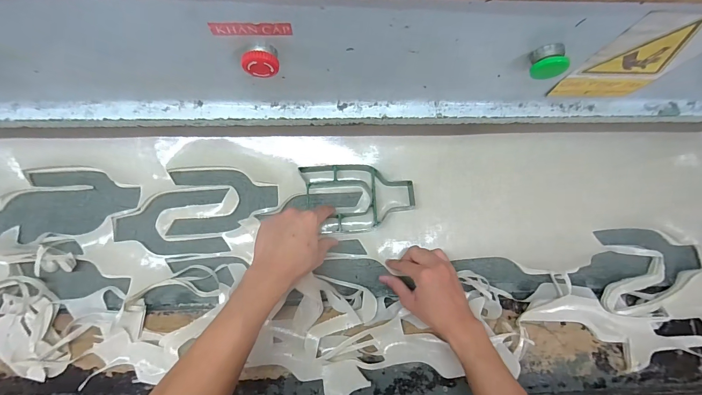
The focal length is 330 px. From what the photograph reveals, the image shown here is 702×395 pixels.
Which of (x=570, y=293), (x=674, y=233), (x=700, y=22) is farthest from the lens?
(x=674, y=233)

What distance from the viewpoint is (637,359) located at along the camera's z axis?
50.6 cm

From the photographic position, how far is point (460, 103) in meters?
0.491

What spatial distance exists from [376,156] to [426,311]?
0.262m

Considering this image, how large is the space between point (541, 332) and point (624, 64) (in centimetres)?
40.3

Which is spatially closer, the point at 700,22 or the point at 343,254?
the point at 700,22

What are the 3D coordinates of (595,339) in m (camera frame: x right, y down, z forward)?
(0.395, 0.229, 0.532)

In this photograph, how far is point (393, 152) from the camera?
1.871 ft

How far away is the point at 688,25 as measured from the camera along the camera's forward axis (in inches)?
13.43

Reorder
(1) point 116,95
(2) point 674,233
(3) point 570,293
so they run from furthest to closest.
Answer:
(2) point 674,233, (3) point 570,293, (1) point 116,95

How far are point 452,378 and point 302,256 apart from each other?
303mm

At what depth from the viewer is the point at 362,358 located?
50.2 centimetres

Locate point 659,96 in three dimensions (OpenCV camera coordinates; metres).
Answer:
(0.471, -0.154, 0.502)

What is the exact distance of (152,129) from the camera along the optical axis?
49.8 centimetres

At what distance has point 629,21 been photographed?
0.334m

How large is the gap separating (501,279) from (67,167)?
2.422 feet

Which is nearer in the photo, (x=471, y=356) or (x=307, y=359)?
(x=471, y=356)

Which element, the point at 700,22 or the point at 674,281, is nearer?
the point at 700,22

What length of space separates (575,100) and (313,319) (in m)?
0.523

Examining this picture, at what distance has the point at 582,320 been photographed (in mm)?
531

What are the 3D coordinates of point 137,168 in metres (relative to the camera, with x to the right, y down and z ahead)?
(-0.353, -0.048, 0.545)

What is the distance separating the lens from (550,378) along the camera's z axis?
0.515 meters

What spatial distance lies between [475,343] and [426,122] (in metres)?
0.316
